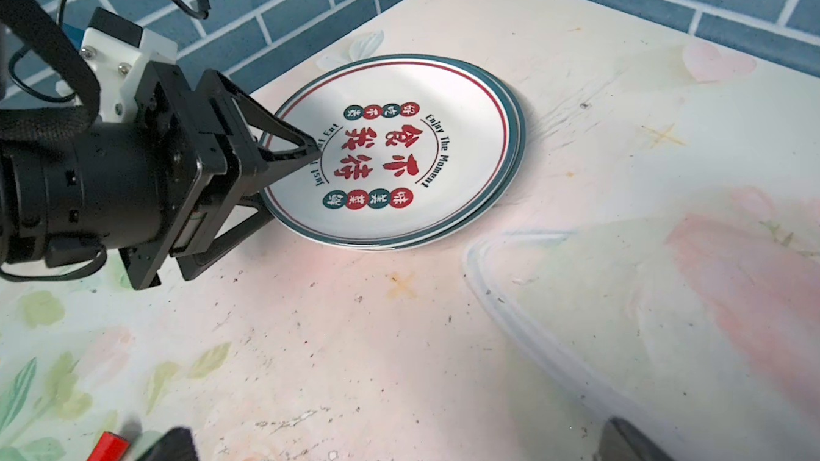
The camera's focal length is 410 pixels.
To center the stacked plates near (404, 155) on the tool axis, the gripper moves 15 millimeters right and 28 millimeters down.
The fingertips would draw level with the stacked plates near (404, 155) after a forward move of 257 millimeters.
